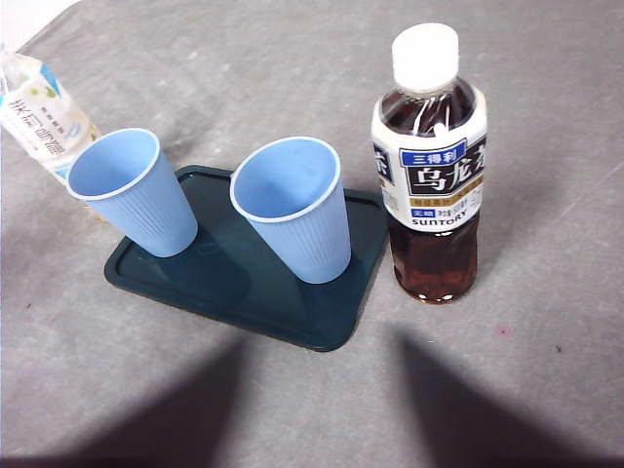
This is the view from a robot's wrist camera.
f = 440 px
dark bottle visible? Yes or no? Yes.
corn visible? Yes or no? No.
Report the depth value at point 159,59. 66.0 cm.
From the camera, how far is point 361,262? 38.1 cm.
